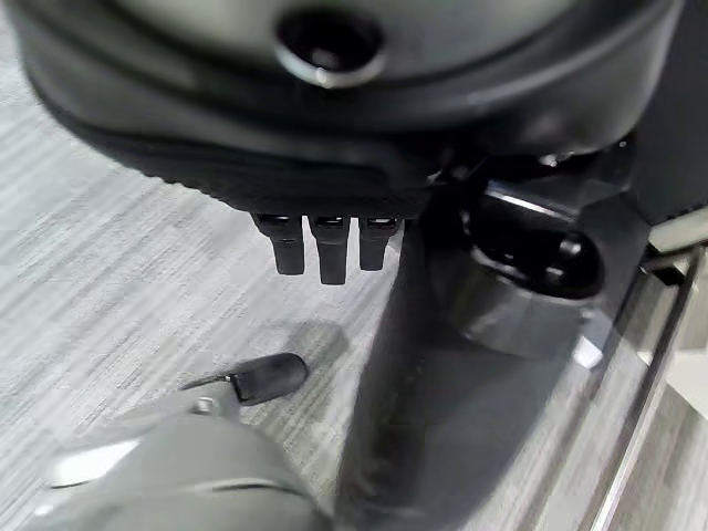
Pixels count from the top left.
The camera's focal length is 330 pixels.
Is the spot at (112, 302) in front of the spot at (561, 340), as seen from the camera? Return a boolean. False
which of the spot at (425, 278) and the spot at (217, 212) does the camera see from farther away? The spot at (217, 212).
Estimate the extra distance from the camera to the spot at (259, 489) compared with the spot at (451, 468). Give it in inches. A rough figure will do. 3 in.
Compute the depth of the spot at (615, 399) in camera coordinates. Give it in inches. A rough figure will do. 26 in.
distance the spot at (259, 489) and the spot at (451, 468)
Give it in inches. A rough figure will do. 4 in.
